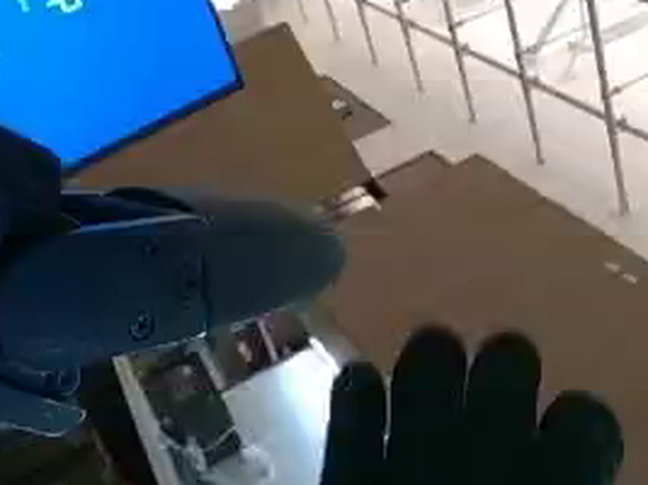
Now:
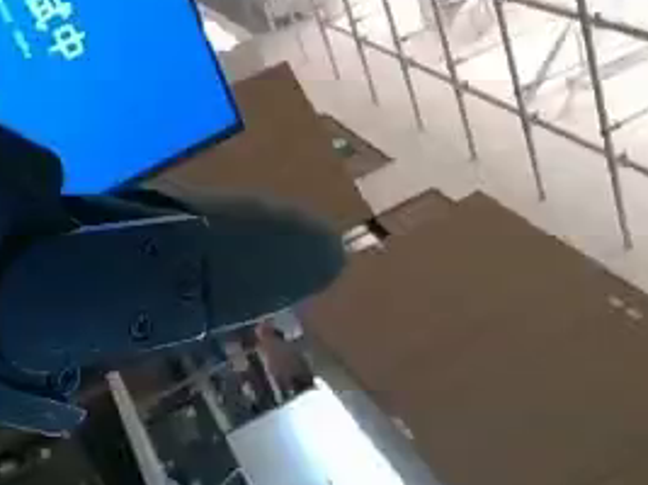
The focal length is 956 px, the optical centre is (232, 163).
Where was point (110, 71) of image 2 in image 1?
[110, 33]
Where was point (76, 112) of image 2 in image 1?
[74, 68]
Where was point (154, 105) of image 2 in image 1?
[153, 62]
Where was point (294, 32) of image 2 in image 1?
out of view
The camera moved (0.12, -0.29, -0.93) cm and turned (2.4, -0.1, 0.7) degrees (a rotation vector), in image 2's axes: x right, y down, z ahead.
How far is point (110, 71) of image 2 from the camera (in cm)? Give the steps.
Match in image 1: (110, 33)
Lens distortion: small
Without the rotation = (110, 33) rotated by (-2.4, 0.1, -0.7) degrees = (111, 75)
Shift in y = 75 − 71 = 4 px, too small to triangulate
Depth by eye ≈ 111.4 cm
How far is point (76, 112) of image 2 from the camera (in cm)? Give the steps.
Match in image 1: (74, 68)
Lens distortion: small
Without the rotation = (74, 68) rotated by (-2.4, 0.1, -0.7) degrees = (75, 110)
Shift in y = 110 − 112 = -2 px, too small to triangulate
Depth by eye ≈ 111.5 cm
